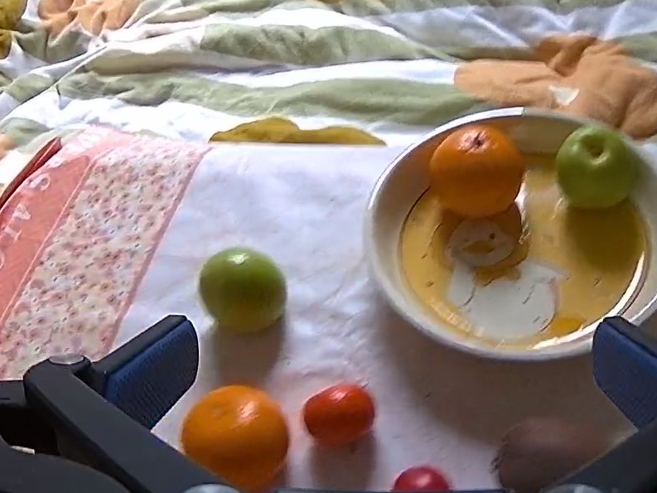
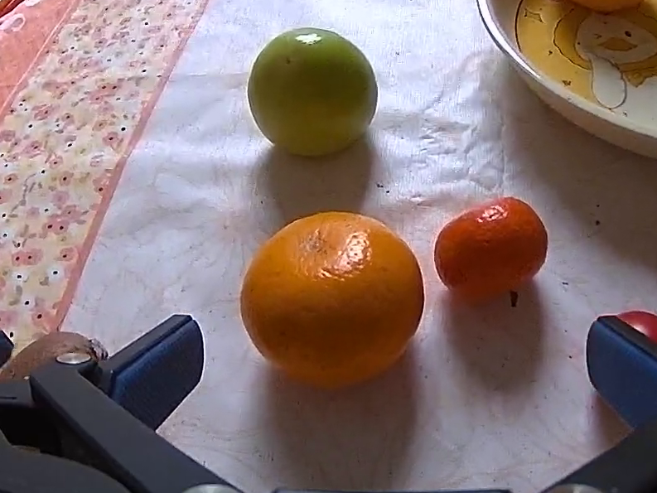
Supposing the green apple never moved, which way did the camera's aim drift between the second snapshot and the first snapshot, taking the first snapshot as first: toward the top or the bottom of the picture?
the bottom
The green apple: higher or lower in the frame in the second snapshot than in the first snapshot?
higher
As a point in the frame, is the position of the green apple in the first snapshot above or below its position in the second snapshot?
below
